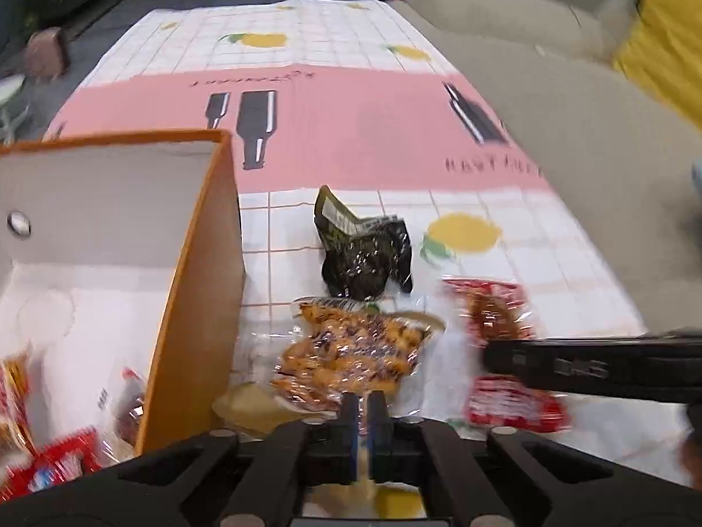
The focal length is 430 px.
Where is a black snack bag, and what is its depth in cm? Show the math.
Position in the image: (368, 252)
Edges: (323, 246), (407, 233)
Size in pixels = √((407 - 323)² + (246 - 233)²) = 85 px
True size ≈ 6.1 cm
Depth = focal length × true size / size in pixels = 430 × 6.1 / 85 = 30.9 cm
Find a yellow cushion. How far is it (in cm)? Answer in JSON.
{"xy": [694, 59], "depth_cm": 62.3}
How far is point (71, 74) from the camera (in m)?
1.353
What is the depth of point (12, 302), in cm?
24.6
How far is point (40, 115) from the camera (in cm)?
113.0
